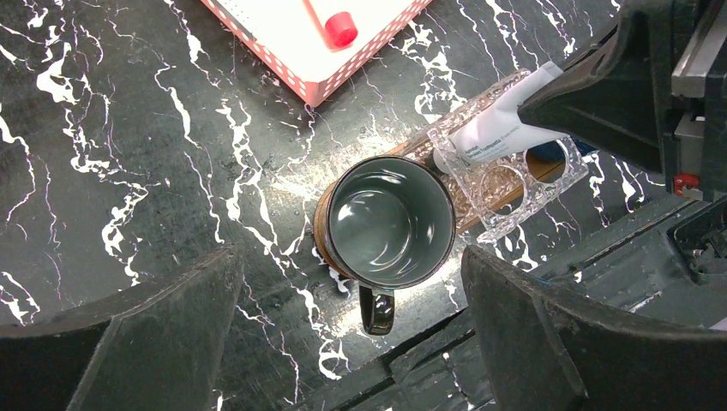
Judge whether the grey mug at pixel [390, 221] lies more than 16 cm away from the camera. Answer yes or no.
Yes
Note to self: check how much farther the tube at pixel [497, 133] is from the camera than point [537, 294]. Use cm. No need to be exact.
14
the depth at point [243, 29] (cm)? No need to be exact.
30
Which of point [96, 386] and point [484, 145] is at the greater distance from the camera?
point [484, 145]
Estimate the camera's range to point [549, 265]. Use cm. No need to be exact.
39
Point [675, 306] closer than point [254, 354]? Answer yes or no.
No
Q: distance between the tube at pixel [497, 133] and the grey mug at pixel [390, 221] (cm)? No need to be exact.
13
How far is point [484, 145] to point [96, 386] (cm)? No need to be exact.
24
